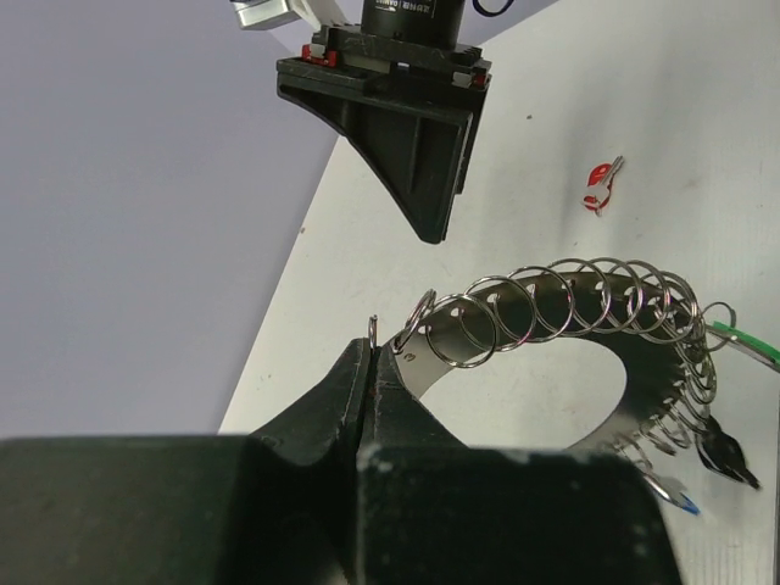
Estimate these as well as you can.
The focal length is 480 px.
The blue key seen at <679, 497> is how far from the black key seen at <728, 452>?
about 1.5 in
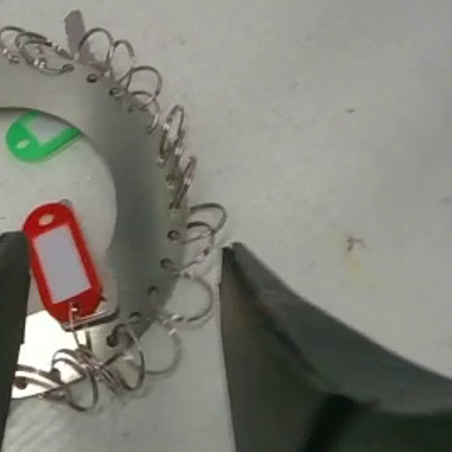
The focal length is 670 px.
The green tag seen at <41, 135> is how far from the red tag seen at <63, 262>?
about 2.3 in
